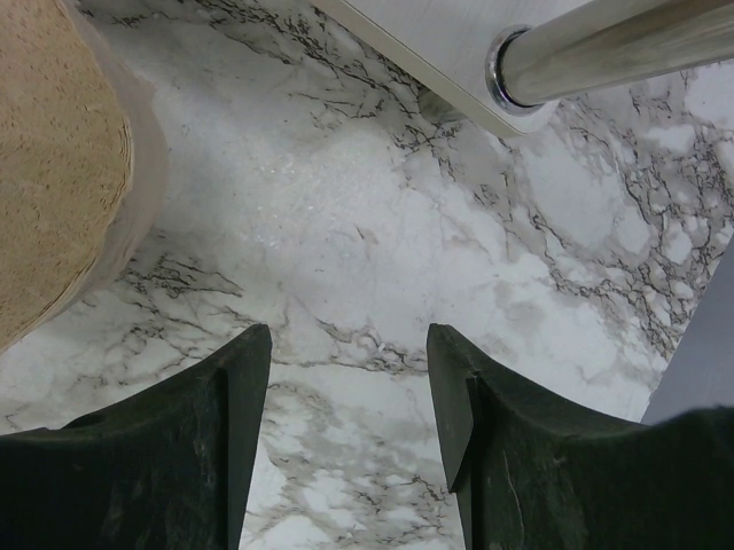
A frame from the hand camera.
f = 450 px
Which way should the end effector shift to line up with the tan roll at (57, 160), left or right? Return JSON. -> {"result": "left"}
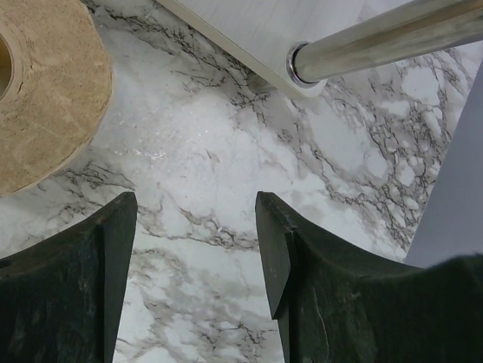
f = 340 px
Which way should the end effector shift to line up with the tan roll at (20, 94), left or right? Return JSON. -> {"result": "left"}
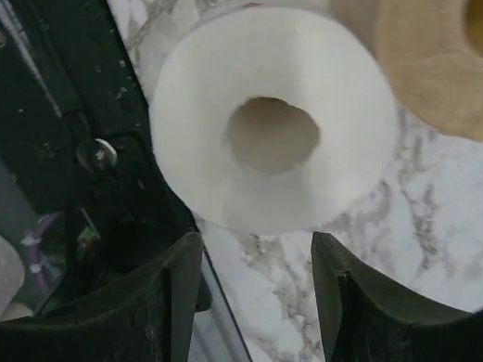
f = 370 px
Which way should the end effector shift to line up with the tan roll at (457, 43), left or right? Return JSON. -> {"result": "right"}
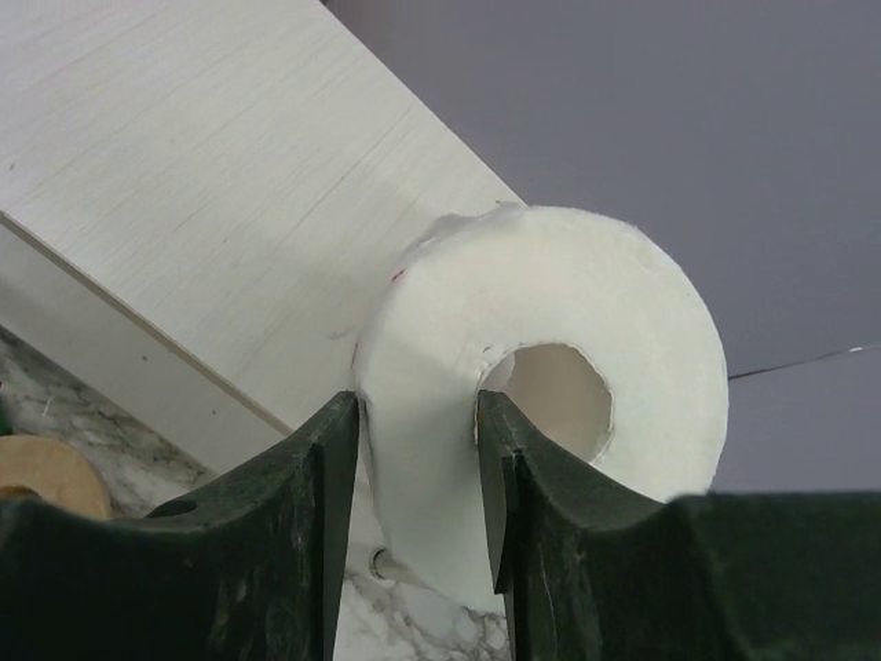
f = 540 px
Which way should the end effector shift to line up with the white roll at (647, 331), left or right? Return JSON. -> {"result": "right"}
